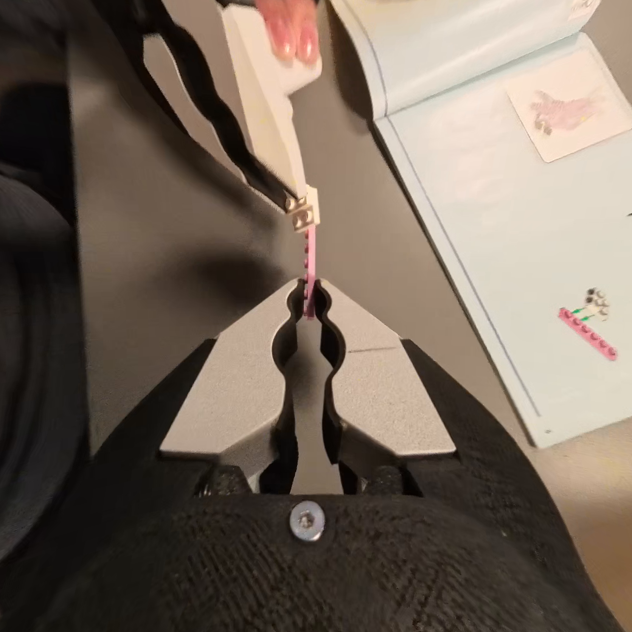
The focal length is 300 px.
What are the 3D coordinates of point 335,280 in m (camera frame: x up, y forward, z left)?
(0.020, 0.172, -0.011)

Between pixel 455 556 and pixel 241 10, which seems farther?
pixel 241 10

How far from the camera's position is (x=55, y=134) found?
29.1 centimetres

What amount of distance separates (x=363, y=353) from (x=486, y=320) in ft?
0.334

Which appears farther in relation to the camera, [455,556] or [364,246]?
[364,246]

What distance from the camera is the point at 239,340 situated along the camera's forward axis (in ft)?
0.312

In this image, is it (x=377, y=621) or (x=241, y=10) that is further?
(x=241, y=10)

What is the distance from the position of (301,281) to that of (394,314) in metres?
0.060

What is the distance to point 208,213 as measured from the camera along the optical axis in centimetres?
18.6

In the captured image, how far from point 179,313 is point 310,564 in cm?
16.0

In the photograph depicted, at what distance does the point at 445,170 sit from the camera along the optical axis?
6.79 inches

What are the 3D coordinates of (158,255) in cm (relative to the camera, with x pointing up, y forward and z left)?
(3.8, 18.6, 9.8)

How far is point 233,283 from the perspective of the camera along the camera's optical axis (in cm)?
17.8

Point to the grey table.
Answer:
[182, 142]

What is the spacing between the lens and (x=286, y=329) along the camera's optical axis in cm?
10.2

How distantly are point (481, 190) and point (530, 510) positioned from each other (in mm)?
163

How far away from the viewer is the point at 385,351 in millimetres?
92

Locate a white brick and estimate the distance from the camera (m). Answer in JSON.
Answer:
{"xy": [302, 214], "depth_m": 0.136}

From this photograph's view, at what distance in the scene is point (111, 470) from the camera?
0.061 meters
